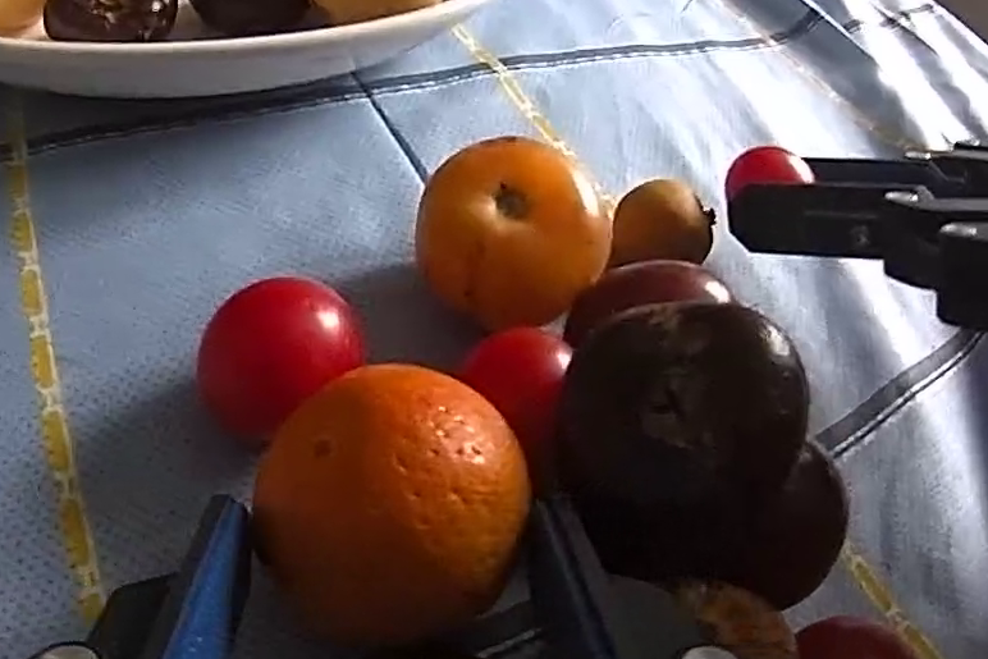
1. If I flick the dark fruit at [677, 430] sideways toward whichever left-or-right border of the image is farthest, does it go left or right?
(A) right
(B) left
(B) left
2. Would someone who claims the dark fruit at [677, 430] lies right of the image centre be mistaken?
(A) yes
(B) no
(B) no
